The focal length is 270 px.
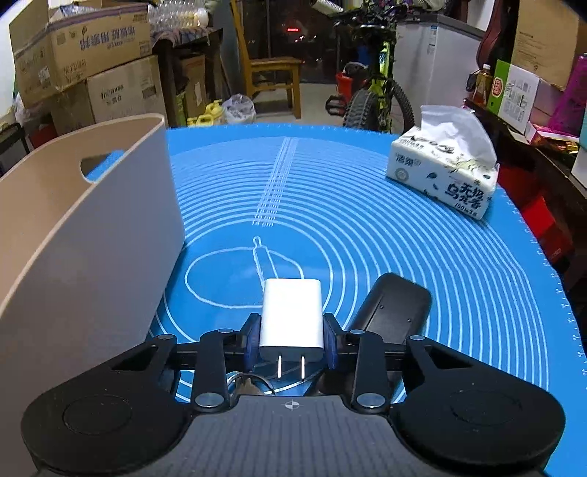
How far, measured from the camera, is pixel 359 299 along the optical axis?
8.08 inches

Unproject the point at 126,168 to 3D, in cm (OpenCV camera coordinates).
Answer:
(-8.9, -4.9, 12.4)

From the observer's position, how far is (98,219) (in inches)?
4.19

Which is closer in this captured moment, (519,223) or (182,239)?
(182,239)

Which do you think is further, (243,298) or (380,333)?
(243,298)

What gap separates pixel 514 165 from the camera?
0.733 metres

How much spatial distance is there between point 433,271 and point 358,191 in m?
0.132

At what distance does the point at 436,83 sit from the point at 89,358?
1443 mm

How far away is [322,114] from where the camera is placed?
1859 mm

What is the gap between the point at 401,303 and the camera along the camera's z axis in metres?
0.177

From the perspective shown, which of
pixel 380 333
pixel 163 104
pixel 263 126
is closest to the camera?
pixel 380 333

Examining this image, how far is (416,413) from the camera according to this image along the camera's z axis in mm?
49

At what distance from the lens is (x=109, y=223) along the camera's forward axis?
0.381ft

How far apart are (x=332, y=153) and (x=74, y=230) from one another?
0.352 metres

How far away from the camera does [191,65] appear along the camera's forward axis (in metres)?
1.117

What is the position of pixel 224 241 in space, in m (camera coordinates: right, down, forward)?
(-0.064, -0.016, 0.252)

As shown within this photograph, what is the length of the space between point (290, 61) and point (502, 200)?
174.2 cm
